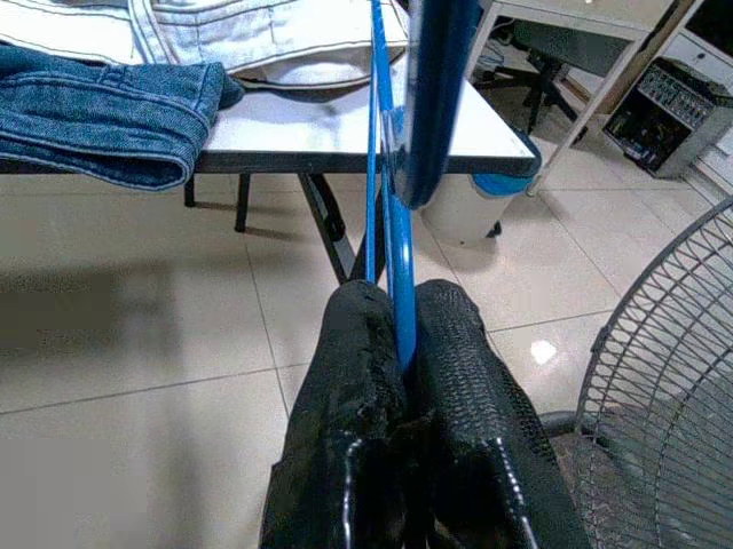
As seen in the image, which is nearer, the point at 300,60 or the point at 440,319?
the point at 440,319

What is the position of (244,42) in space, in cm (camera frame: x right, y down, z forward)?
(-7.1, -13.5, 27.1)

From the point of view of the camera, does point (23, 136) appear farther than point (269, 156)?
No

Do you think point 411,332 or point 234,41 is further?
point 234,41

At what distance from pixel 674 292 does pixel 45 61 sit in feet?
1.311

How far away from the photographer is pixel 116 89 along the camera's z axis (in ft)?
0.752

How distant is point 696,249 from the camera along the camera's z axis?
1.007 feet

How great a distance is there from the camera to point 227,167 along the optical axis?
0.894ft

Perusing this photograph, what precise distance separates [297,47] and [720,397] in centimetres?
34.7

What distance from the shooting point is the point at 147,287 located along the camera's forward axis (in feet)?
3.242

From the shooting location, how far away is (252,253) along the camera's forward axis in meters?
1.118

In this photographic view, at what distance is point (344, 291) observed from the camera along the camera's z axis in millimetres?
81

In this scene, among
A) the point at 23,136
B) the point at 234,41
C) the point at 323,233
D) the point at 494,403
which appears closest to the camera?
the point at 494,403

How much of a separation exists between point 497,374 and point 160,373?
933 mm

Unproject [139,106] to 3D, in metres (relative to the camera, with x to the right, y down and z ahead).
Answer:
(-0.113, -0.082, 0.230)

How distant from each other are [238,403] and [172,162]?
2.413ft

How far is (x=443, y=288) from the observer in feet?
0.263

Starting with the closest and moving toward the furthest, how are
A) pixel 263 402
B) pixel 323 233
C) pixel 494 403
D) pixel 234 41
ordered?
pixel 494 403
pixel 234 41
pixel 323 233
pixel 263 402

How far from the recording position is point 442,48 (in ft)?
0.150

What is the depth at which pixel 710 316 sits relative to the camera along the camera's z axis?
29.8 cm

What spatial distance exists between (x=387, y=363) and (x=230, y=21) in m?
0.263

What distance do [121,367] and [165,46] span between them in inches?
30.43

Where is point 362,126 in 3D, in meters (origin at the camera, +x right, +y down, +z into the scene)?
(-0.002, -0.100, 0.319)
